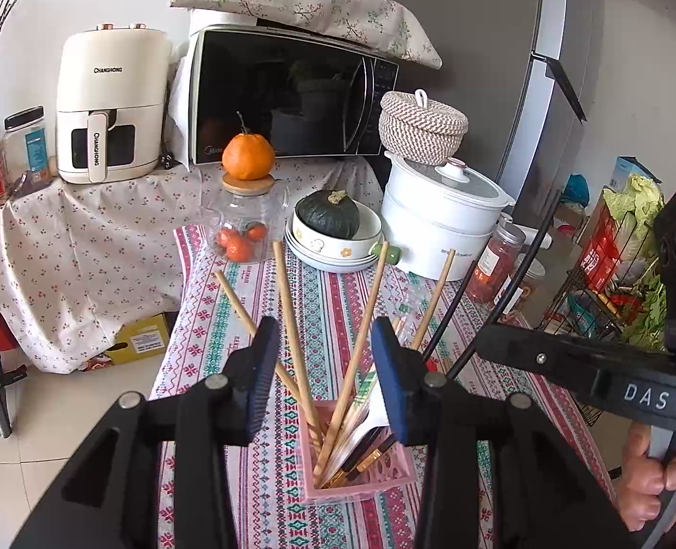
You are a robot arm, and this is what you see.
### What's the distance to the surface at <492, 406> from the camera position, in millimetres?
It's roughly 70 millimetres from the lens.

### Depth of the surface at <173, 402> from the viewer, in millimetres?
73 millimetres from the camera.

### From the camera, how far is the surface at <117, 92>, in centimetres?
Around 31.5 centimetres.

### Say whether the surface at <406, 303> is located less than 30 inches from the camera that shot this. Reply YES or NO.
YES.

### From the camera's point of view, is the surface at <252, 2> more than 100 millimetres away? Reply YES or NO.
YES.

